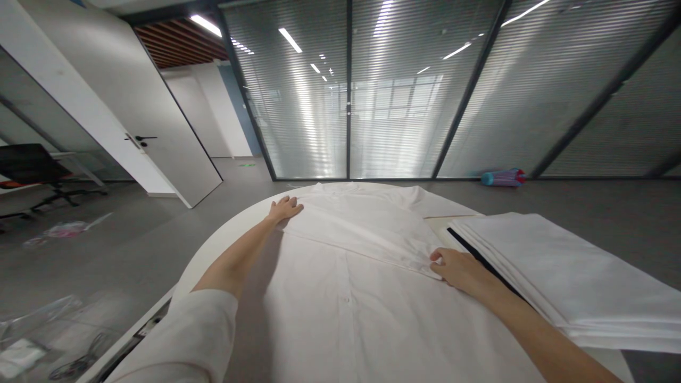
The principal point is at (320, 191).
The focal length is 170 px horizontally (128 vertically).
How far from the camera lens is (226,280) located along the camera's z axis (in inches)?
10.93

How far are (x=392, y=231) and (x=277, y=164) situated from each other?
3.655 metres

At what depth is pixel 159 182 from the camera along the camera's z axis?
172.8 cm

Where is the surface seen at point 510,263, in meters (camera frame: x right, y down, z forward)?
(0.303, 0.153, 0.269)

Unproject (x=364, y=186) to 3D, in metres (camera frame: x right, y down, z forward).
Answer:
(0.182, -0.031, 0.701)

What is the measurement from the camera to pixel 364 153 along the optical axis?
4.283 meters

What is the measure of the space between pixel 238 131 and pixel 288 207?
3860 millimetres

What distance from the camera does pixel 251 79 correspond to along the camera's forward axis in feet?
6.895

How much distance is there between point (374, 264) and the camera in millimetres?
358

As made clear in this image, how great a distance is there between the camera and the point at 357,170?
404.0 cm

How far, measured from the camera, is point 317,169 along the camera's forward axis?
16.789ft

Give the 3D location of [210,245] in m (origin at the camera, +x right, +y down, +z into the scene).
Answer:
(-0.307, 0.196, 0.466)

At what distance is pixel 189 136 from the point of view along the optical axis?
207.7 cm

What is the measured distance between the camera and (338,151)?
4.774 meters
